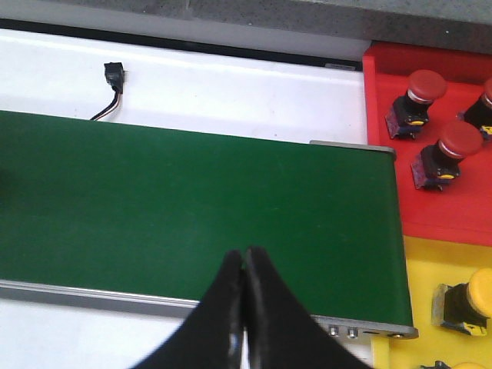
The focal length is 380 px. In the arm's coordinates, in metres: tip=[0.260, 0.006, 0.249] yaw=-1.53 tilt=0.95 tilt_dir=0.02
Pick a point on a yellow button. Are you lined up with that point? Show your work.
Yellow button: pixel (480, 280)
Where the gripper would land if lowered vertically: (247, 361)
Gap right in the picture ≈ 0.171 m
Gap up in the picture ≈ 0.051 m
Picture right, in the arm's axes = (cos(yaw), sin(yaw)) = (cos(-1.53), sin(-1.53)) = (0.041, -0.999)
Picture up, in the arm's axes = (-sin(yaw), cos(yaw)) = (0.999, 0.041)
Move = gap right × picture right + gap up × picture up = 0.171 × (0.041, -0.999) + 0.051 × (0.999, 0.041) = (0.058, -0.169) m
New position = tip + move = (0.260, 0.006) + (0.058, -0.169) = (0.318, -0.163) m
Distance to move = √(0.058² + (-0.169)²) = 0.179 m
Lined up (within 0.02 m)? 0.179 ≥ 0.02, so no
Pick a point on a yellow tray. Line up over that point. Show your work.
Yellow tray: pixel (434, 261)
Where the gripper would land if lowered vertically: (247, 361)
Gap right in the picture ≈ 0.178 m
Gap up in the picture ≈ 0.092 m
Picture right, in the arm's axes = (cos(yaw), sin(yaw)) = (cos(-1.53), sin(-1.53)) = (0.041, -0.999)
Picture up, in the arm's axes = (-sin(yaw), cos(yaw)) = (0.999, 0.041)
Move = gap right × picture right + gap up × picture up = 0.178 × (0.041, -0.999) + 0.092 × (0.999, 0.041) = (0.099, -0.174) m
New position = tip + move = (0.260, 0.006) + (0.099, -0.174) = (0.359, -0.168) m
Distance to move = √(0.099² + (-0.174)²) = 0.200 m
Already lined up (within 0.02 m)? 0.200 ≥ 0.02, so no
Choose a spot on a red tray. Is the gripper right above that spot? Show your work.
Red tray: pixel (455, 214)
Where the gripper would land if lowered vertically: (247, 361)
Gap right in the picture ≈ 0.213 m
Gap up in the picture ≈ 0.140 m
Picture right, in the arm's axes = (cos(yaw), sin(yaw)) = (cos(-1.53), sin(-1.53)) = (0.041, -0.999)
Picture up, in the arm's axes = (-sin(yaw), cos(yaw)) = (0.999, 0.041)
Move = gap right × picture right + gap up × picture up = 0.213 × (0.041, -0.999) + 0.140 × (0.999, 0.041) = (0.149, -0.207) m
New position = tip + move = (0.260, 0.006) + (0.149, -0.207) = (0.409, -0.201) m
Distance to move = √(0.149² + (-0.207)²) = 0.255 m
Lined up (within 0.02 m)? 0.255 ≥ 0.02, so no
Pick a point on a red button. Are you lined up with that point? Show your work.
Red button: pixel (427, 84)
Where the gripper would land if lowered vertically: (247, 361)
Gap right in the picture ≈ 0.180 m
Gap up in the picture ≈ 0.240 m
Picture right, in the arm's axes = (cos(yaw), sin(yaw)) = (cos(-1.53), sin(-1.53)) = (0.041, -0.999)
Picture up, in the arm's axes = (-sin(yaw), cos(yaw)) = (0.999, 0.041)
Move = gap right × picture right + gap up × picture up = 0.180 × (0.041, -0.999) + 0.240 × (0.999, 0.041) = (0.247, -0.170) m
New position = tip + move = (0.260, 0.006) + (0.247, -0.170) = (0.507, -0.164) m
Distance to move = √(0.247² + (-0.170)²) = 0.300 m
Lined up (within 0.02 m)? 0.300 ≥ 0.02, so no
